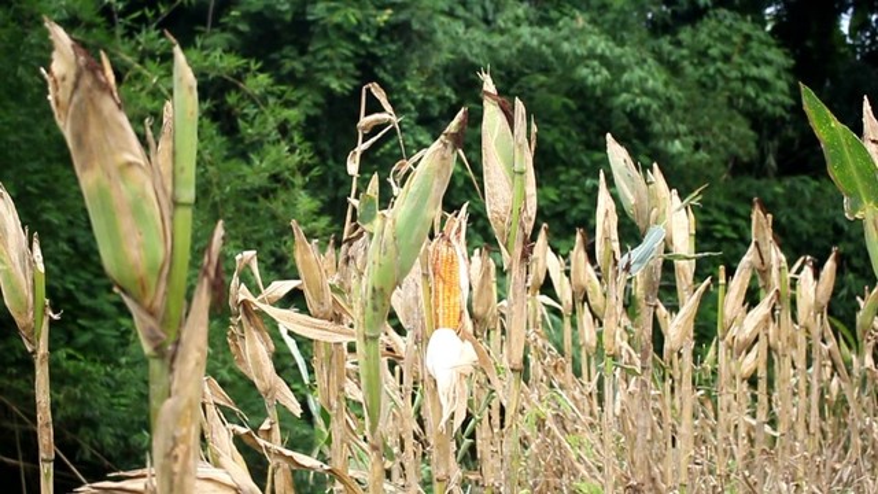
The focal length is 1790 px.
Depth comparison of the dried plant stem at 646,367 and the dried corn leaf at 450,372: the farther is the dried plant stem.
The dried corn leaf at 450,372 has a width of seven centimetres.
